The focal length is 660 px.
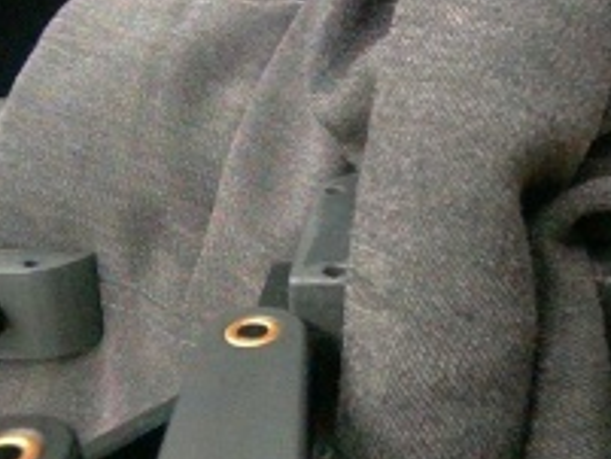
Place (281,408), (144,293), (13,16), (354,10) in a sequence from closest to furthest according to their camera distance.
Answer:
(281,408), (354,10), (144,293), (13,16)

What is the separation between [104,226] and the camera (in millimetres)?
159

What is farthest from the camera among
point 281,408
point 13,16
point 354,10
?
point 13,16

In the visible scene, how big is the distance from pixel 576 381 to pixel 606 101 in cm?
3.0

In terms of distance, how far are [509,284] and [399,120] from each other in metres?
0.020

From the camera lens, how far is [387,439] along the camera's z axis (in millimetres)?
66

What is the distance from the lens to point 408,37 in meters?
0.069

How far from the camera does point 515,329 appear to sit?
0.211 feet

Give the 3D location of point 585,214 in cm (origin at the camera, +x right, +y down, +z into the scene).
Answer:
(3.3, -0.2, 7.6)

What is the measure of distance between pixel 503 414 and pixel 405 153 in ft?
0.092

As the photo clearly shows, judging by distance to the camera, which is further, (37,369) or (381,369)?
(37,369)

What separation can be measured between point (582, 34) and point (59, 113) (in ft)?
0.430

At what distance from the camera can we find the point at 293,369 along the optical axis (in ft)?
0.217

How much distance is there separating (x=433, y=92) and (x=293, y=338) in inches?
1.16

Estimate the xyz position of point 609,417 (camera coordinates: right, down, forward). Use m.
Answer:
(0.032, 0.020, 0.067)

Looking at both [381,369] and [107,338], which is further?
[107,338]

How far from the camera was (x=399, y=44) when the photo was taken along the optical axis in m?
0.069

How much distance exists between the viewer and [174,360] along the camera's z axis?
0.436ft

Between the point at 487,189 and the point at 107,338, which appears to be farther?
the point at 107,338

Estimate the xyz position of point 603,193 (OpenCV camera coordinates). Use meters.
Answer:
(0.035, -0.004, 0.073)

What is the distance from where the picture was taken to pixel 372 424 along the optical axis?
0.221 ft

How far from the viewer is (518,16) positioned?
64mm
